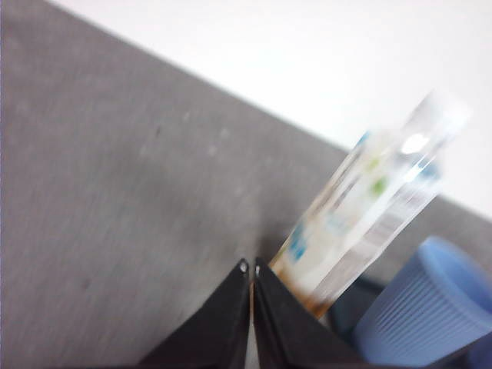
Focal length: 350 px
Is the cup seen at (427, 308) positioned to the left or right of the gripper in this frame?
Answer:
Right.
Along the approach direction, how far is the cup seen at (427, 308) past the fingertips? Report lengths in mm.
Answer:
125 mm or so.
As viewed from the wrist camera, by how much is the cup seen at (427, 308) above or below the gripper's line? Report lengths in mm.
Answer:
Should be 121 mm down.
